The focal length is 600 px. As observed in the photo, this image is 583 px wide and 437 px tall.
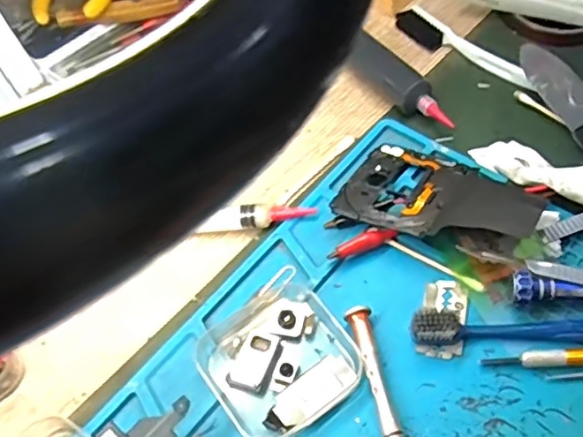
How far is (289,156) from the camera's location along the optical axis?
0.376m

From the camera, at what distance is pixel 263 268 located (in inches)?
12.95

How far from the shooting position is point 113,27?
446 mm

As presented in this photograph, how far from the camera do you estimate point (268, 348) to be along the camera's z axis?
11.43 inches

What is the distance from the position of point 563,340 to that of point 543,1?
0.244 meters

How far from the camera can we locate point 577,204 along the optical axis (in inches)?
12.31

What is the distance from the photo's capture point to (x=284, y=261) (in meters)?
0.329

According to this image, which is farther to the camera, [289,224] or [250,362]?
[289,224]

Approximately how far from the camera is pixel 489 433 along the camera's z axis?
25.9 centimetres

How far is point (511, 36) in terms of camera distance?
406mm

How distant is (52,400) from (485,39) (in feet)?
1.112

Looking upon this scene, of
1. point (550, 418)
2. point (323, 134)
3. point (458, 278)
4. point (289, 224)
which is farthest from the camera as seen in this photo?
point (323, 134)

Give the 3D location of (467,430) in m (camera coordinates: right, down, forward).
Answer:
(0.080, 0.097, 0.262)

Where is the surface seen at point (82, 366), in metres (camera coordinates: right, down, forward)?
(-0.099, 0.073, 0.319)

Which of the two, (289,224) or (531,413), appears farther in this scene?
(289,224)

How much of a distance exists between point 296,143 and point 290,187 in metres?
0.033

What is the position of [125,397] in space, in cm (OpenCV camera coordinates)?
(-7.4, 8.3, 29.5)

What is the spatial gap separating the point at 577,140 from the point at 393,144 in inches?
4.39

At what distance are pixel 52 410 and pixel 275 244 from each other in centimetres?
13.0

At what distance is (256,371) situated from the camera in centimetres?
28.5

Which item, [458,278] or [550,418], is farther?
[458,278]

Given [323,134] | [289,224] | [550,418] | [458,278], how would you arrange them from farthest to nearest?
[323,134] > [289,224] > [458,278] > [550,418]

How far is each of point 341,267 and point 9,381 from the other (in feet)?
0.548
